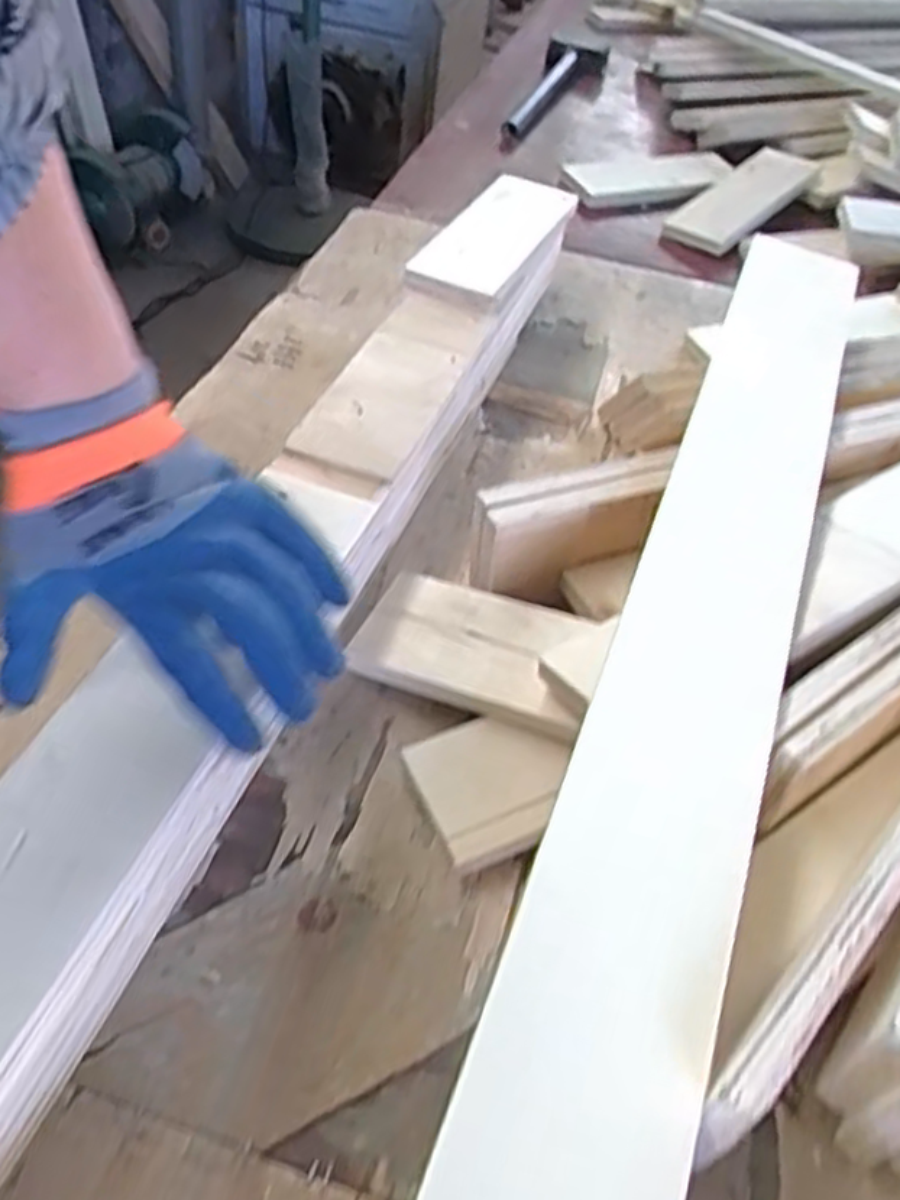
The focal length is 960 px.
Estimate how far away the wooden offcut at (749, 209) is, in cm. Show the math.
Edge pixels: (682, 245), (796, 156)
True size: about 14.0 cm
Apparent size = sqrt((796 - 682)^2 + (245 - 156)^2) = 145 px
Distance from the camera = focal length * true size / apparent size = 960 * 14.0 / 145 = 92.7 cm
